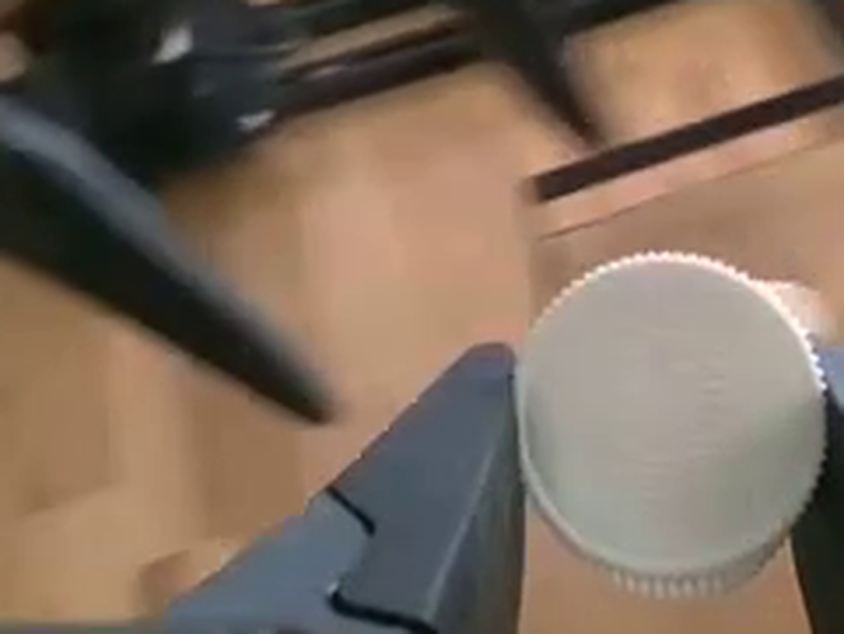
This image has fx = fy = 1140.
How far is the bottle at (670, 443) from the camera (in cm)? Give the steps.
Physical size ≈ 2.8 cm
Edges: (670, 253), (670, 593)
Apparent size = 593 − 253 = 340 px
Depth = focal length × physical size ÷ apparent size = 1140 × 2.8 ÷ 340 = 9.4 cm
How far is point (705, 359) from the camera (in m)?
0.094
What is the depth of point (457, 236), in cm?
56.1
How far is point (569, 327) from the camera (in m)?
0.096
